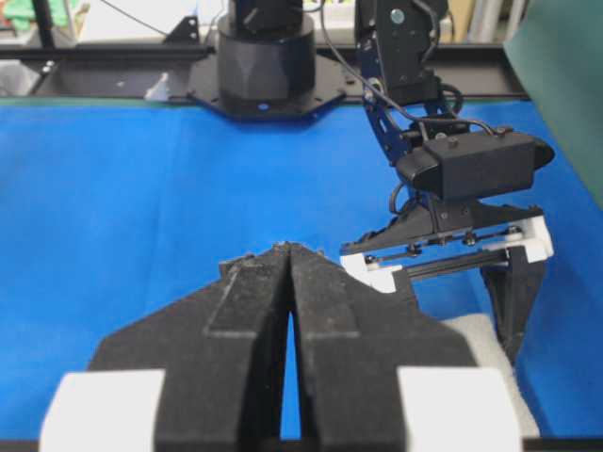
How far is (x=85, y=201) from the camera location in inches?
23.98

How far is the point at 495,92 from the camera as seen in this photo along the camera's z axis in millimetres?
822

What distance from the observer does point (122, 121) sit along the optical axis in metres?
0.73

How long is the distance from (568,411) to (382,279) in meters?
0.17

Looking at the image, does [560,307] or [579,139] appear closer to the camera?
[560,307]

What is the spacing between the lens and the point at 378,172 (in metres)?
0.66

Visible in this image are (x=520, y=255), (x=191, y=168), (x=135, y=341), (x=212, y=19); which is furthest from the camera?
(x=212, y=19)

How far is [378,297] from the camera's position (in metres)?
0.10

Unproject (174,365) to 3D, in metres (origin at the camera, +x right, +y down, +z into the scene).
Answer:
(-0.015, 0.016, 0.075)

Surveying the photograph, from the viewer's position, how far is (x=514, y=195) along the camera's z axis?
0.64m

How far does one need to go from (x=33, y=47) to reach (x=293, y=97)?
398 millimetres

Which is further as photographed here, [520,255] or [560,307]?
[560,307]

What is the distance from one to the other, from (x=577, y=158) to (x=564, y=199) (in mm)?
75

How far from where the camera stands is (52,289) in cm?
51.3

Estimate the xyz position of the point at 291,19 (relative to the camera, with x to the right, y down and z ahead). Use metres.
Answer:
(-0.007, -0.255, 0.724)

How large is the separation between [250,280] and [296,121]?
2.120 ft

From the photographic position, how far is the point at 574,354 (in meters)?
0.48

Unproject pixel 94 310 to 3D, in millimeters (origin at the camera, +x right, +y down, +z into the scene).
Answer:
(-165, 61, 497)

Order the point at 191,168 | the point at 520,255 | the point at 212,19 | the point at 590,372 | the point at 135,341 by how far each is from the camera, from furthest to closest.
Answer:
the point at 212,19 → the point at 191,168 → the point at 590,372 → the point at 520,255 → the point at 135,341

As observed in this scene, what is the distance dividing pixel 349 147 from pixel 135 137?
0.25 metres

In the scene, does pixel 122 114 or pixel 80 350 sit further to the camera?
pixel 122 114

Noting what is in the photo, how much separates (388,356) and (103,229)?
536 mm

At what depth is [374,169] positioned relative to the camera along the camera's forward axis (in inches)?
26.40
